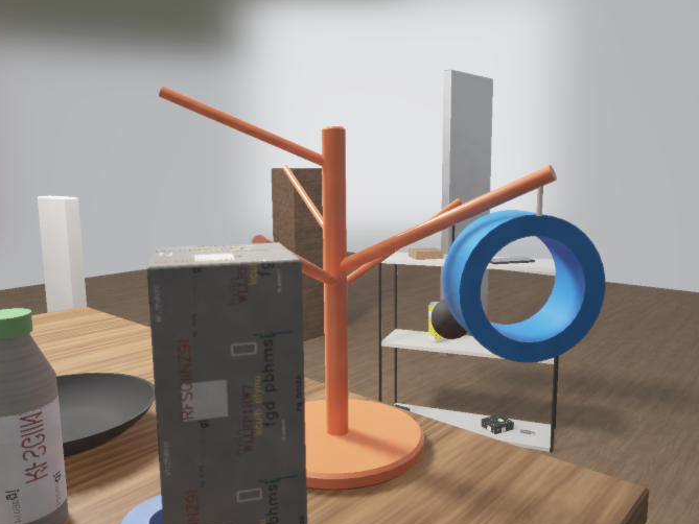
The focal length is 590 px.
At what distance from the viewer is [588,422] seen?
81.88 inches

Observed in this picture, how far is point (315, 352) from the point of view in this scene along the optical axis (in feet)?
9.547

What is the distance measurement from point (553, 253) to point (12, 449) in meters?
0.400

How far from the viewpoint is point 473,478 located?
46.4 cm

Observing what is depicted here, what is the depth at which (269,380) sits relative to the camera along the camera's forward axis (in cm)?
26.4

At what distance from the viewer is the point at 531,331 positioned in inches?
17.29

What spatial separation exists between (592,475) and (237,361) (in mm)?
343

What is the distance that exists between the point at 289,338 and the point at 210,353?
0.115 feet

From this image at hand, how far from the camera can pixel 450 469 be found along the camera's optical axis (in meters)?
0.479

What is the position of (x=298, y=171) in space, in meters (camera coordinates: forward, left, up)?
(2.939, 0.255, 0.452)

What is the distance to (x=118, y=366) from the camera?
0.739 metres

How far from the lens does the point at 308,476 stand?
44.9 centimetres

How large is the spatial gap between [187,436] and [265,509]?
0.171 feet

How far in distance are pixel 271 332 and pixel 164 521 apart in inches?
3.78

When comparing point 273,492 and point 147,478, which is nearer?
point 273,492

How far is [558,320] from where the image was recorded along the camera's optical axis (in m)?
0.431

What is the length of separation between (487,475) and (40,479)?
1.066 ft

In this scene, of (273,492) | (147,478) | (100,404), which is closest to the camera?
(273,492)

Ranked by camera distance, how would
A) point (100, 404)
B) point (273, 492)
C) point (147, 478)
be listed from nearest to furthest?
point (273, 492)
point (147, 478)
point (100, 404)

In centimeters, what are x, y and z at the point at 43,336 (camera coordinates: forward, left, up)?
(87.7, 45.4, -11.1)

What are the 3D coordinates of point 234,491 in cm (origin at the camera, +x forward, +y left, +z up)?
(26.8, 5.2, -10.4)
